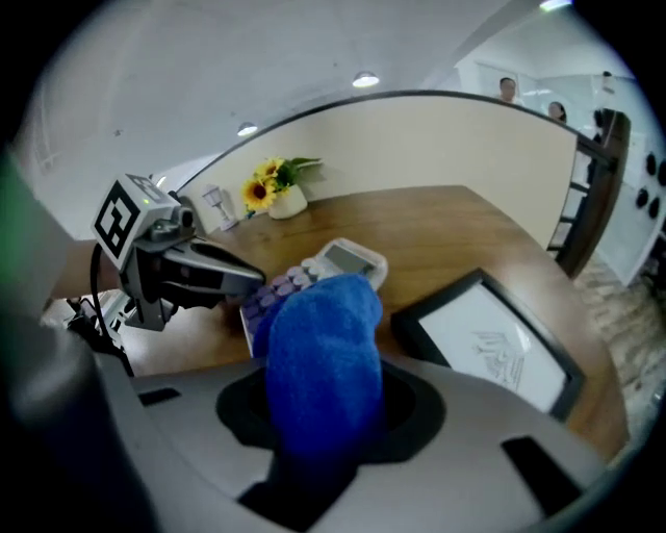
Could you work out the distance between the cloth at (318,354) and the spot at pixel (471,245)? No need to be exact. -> Approximately 0.24 meters
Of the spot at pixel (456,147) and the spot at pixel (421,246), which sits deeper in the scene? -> The spot at pixel (456,147)
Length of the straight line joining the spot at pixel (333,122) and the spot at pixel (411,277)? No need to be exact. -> Approximately 0.45 meters
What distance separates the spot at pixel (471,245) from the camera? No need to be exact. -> Approximately 0.18 meters
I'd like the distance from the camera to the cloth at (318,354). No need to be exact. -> Approximately 0.06 meters
